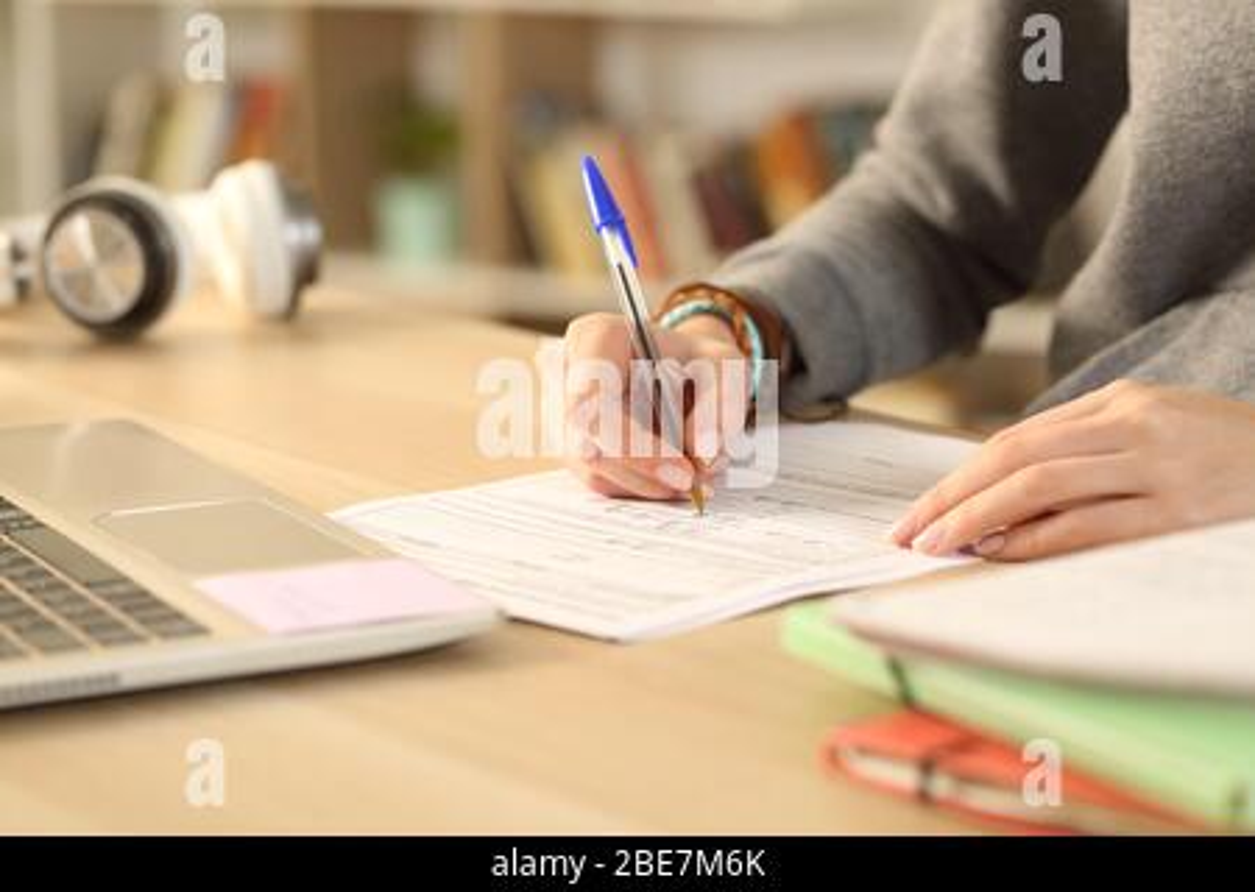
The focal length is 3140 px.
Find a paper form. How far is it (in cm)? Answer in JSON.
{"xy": [670, 542], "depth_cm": 111.1}
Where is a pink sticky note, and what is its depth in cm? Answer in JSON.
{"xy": [336, 595], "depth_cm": 100.2}
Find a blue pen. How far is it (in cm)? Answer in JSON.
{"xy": [634, 302], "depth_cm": 119.9}
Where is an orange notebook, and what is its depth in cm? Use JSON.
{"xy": [983, 779], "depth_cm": 87.5}
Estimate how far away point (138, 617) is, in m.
0.97
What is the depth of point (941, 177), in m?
1.46
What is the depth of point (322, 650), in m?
0.98
